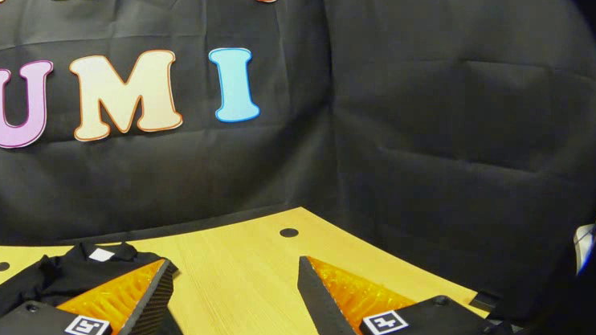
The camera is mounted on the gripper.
Work out how far the point at <147, 210> is from the camera's viewpoint. (in m) No need to be exact. Just the number.
0.76

Work out how far the point at <354, 171> is from the camera's viewpoint. (in m) No need to be exact. Just the number.
1.14

Work out how far the point at <375, 2> is from the camera's viewpoint. (in m) No need to be exact. Just the number.
0.85

Work out how far the point at <40, 280> is from the camera's viewpoint. (in m) No need to be exact. Just the number.
0.30

Work out how far the point at <187, 286> is from the camera's viewpoint. (in m) No need to be exact. Just the number.
0.47

Work out how far the point at <104, 168> is from the camera's viewpoint. (in m) No need to be exact. Just the number.
0.66

